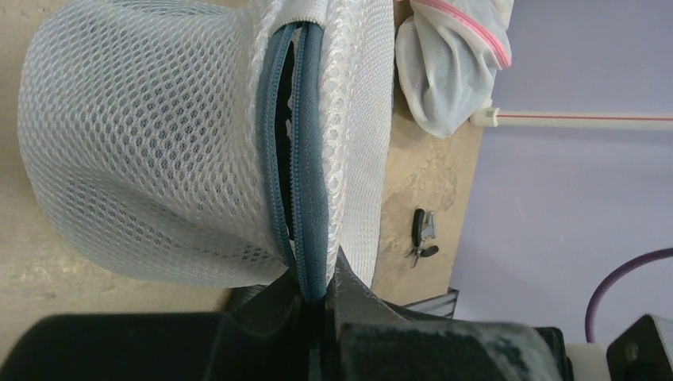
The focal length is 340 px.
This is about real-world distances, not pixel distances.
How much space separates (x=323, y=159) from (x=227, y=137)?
1.13 inches

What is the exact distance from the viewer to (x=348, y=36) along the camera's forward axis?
0.090m

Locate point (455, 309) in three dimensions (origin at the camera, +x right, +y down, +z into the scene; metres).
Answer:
(0.245, 0.247, 0.727)

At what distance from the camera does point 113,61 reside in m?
0.105

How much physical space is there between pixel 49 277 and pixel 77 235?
10.0 cm

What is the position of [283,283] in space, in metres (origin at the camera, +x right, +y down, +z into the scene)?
(-0.017, 0.026, 0.100)

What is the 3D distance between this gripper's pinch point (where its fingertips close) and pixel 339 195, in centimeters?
6.2

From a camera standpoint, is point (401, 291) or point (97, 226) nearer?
point (97, 226)

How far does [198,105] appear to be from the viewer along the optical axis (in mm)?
97

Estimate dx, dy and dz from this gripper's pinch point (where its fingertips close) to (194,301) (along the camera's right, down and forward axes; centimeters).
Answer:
(-10.7, 5.8, 11.5)

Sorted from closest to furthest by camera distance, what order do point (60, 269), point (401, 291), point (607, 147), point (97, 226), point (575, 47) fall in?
point (97, 226) < point (60, 269) < point (401, 291) < point (607, 147) < point (575, 47)

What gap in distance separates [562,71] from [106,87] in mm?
765

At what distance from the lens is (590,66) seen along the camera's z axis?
2.044 feet

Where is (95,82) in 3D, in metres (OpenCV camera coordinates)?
(-0.076, -0.034, 0.104)

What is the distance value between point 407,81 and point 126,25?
1.009ft

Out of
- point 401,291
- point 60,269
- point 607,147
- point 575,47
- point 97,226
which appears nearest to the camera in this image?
point 97,226

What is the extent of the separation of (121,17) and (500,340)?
0.451ft

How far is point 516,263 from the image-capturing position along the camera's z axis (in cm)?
65.8

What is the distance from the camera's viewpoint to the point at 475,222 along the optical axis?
28.00 inches

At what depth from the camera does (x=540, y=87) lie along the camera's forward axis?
0.670 m

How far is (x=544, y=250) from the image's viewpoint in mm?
631

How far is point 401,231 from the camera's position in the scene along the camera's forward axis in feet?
1.635

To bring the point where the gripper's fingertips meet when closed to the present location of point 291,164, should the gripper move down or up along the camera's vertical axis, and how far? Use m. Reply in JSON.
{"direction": "up", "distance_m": 0.032}

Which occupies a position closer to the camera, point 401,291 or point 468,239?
point 401,291

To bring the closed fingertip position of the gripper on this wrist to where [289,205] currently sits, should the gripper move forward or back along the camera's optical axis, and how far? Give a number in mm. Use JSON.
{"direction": "back", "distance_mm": 58}

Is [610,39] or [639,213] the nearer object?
[639,213]

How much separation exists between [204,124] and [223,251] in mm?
49
